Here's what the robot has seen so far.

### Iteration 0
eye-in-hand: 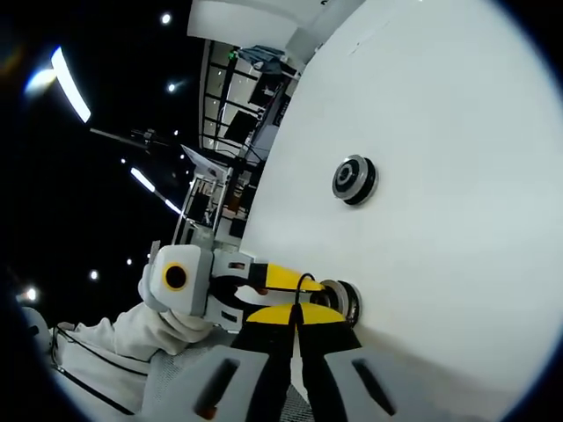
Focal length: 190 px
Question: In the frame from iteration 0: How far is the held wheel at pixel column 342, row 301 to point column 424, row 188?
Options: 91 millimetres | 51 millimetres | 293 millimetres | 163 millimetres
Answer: 91 millimetres

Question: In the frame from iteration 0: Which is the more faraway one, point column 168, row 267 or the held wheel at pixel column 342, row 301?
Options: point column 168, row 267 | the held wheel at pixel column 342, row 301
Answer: point column 168, row 267


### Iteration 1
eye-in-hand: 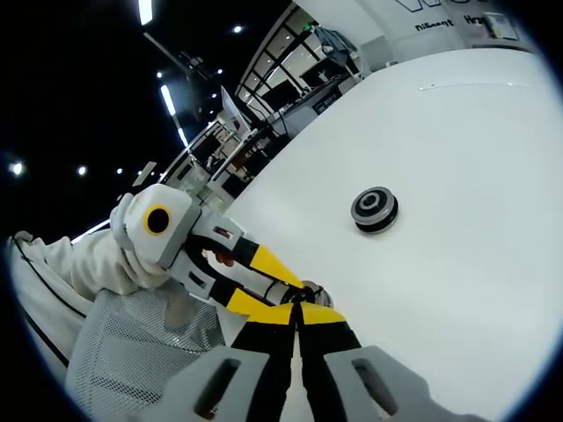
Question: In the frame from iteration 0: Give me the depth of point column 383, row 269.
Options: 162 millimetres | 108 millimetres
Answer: 108 millimetres

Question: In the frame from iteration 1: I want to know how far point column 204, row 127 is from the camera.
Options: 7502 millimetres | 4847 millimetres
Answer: 4847 millimetres

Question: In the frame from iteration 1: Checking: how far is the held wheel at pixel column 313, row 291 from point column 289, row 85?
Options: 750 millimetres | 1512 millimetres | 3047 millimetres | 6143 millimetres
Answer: 3047 millimetres

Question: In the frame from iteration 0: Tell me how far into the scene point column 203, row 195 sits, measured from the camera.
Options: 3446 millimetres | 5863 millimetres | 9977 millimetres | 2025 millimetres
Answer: 3446 millimetres

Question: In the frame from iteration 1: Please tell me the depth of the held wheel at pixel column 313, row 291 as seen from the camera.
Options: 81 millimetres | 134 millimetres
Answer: 134 millimetres

